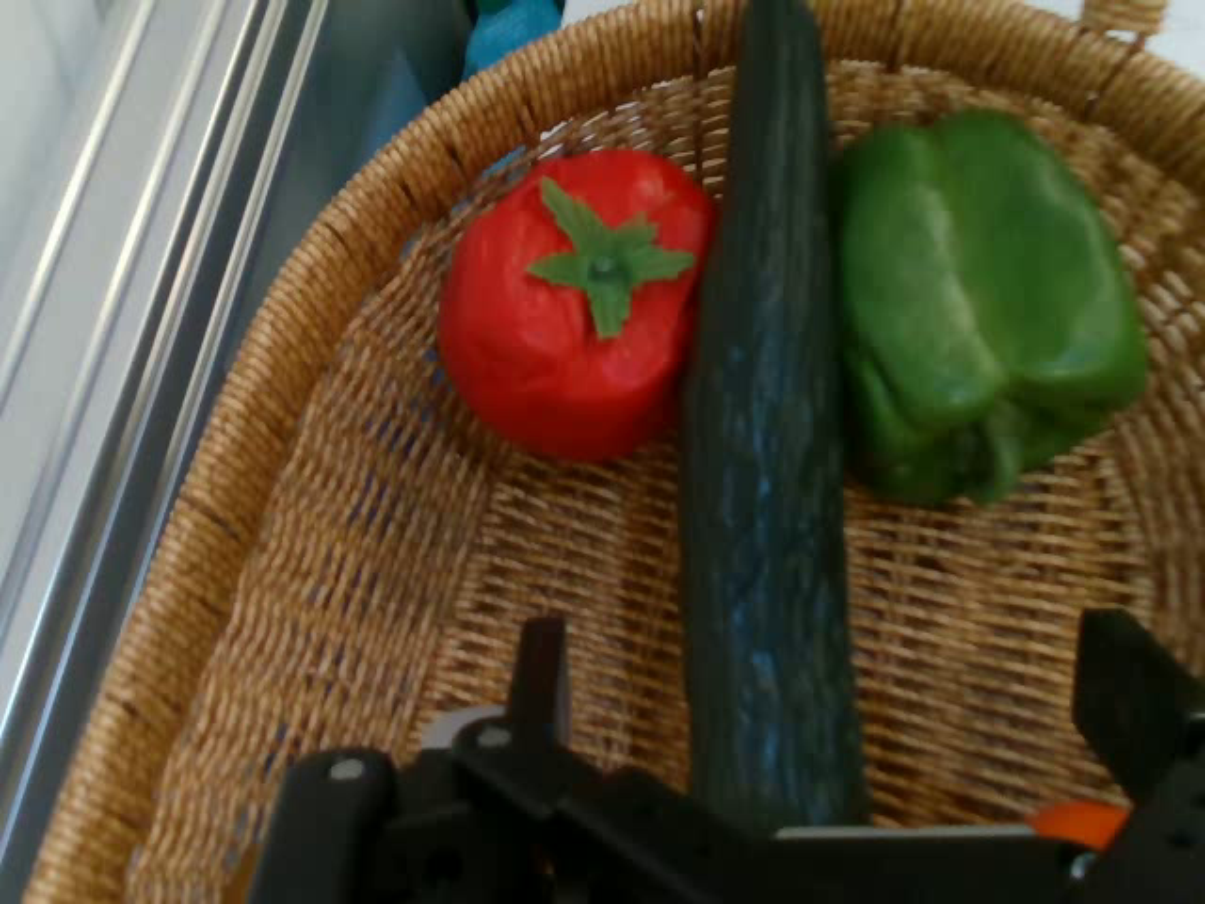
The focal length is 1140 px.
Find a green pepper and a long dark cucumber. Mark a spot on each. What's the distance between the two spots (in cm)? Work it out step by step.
Green pepper: pixel (978, 330), depth ≈ 24.0 cm
Long dark cucumber: pixel (765, 490), depth ≈ 22.6 cm
Difference in the image plane ≈ 5.7 cm
Depth difference = 24.0 - 22.6 = 1.4 cm
Distance = sqrt(difference in the image plane^2 + depth difference^2) = sqrt(5.7^2 + 1.4^2) = 5.9 cm
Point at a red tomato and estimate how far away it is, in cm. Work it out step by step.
Location: (565, 311)
Edges: (537, 452), (599, 151)
Size in pixels = sqrt((599 - 537)^2 + (452 - 151)^2) = 307 px
Physical size ≈ 7.3 cm
Depth = focal length * physical size / size in pixels = 1140 * 7.3 / 307 = 27.1 cm
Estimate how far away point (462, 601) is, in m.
0.303
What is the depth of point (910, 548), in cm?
29.3
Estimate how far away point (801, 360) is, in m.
0.232
